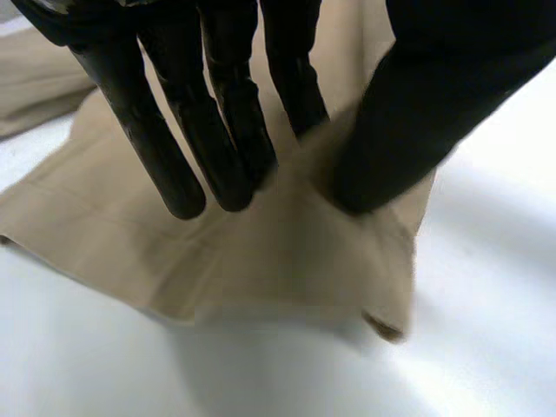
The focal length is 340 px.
Query: In this picture, how far from the camera is pixel (423, 365), in millimetres?
Result: 201
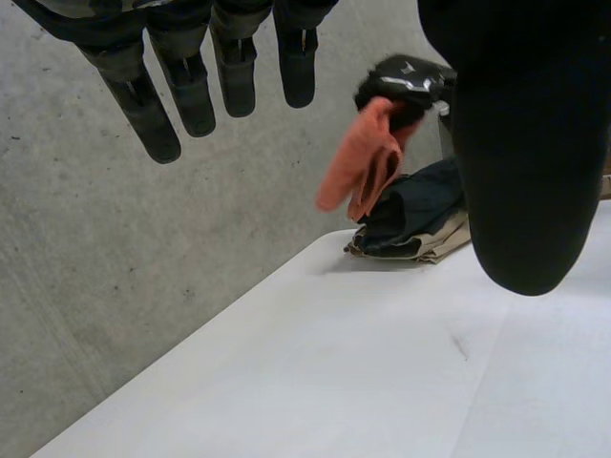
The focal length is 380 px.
Query: In this picture, how far from the camera is pixel (248, 305), in millimetres?
Result: 762
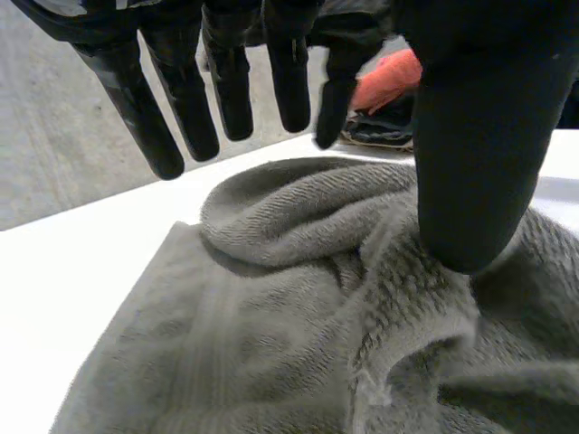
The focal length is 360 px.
Query: In this picture, how far from the camera is pixel (28, 163), in millimetres?
Result: 555
